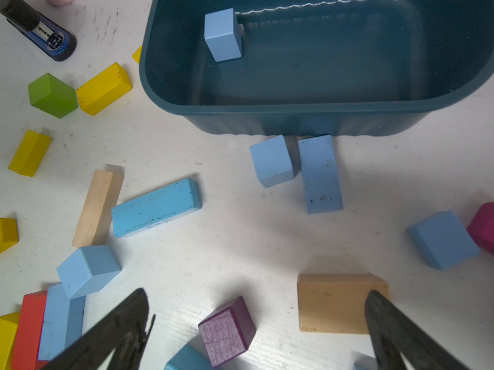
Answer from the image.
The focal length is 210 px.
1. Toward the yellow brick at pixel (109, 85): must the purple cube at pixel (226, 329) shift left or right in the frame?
left
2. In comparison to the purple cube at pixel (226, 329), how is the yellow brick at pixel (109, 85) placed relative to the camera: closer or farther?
farther
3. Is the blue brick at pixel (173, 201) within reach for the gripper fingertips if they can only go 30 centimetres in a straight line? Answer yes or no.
yes
